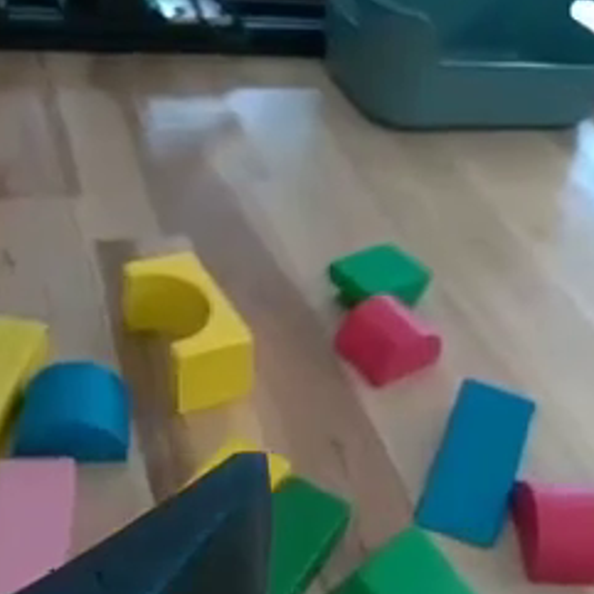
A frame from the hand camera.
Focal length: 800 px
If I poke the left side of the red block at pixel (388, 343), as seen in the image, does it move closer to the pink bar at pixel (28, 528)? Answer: no
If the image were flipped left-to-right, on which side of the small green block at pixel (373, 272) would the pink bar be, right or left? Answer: right
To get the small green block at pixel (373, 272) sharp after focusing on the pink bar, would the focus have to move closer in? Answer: no
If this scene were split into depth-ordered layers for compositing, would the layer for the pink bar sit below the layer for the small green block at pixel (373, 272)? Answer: no
